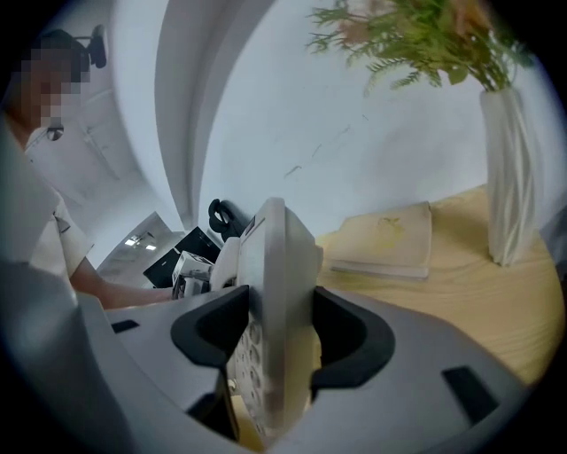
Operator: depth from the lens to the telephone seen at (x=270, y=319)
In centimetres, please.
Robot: 7.1 cm
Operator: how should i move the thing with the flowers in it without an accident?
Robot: grip it gently around the middle and keep it upright so it doesn't tip over.
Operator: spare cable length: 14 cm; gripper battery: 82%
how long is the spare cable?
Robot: 14 cm
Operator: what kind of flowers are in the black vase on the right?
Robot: the vase is actually white, and it holds pale pinkish flowers with green leaves.
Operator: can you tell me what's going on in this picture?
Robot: a gripper with black jaws is holding a white object with buttons, with a wooden table, a vase of flowers and a pale flat item behind it, and a person standing at the left.
